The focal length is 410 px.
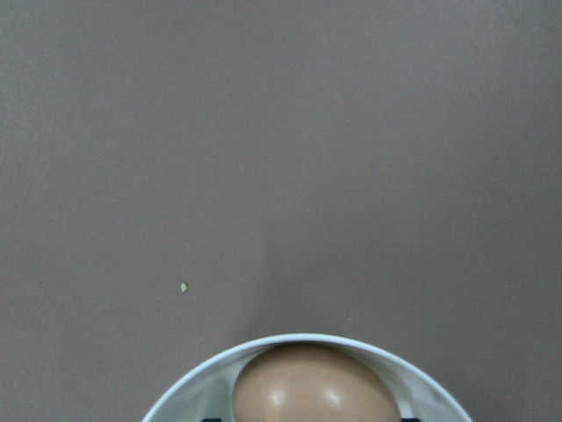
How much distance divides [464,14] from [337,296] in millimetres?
140

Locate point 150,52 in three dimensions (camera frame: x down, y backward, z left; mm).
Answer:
(-73, -184, 59)

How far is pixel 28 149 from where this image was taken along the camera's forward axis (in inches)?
7.09

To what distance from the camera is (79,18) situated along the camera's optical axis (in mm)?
186

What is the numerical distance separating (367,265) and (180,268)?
0.080 metres

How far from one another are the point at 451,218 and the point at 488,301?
0.125ft

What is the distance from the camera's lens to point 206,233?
176 mm

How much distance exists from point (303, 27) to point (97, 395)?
0.182m

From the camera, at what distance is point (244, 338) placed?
172 millimetres

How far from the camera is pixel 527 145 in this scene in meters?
0.180

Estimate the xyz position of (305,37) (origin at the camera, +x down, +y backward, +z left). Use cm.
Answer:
(-8.0, -18.5, -1.1)

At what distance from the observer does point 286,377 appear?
14.3cm

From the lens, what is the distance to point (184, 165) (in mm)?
179

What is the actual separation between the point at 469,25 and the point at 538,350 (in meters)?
0.146

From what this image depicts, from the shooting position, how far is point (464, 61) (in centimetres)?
18.4

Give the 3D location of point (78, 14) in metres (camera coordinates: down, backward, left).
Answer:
(-0.091, -0.186, 0.093)

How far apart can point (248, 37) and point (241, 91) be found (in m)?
0.026

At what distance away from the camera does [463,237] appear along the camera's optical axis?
0.576 ft
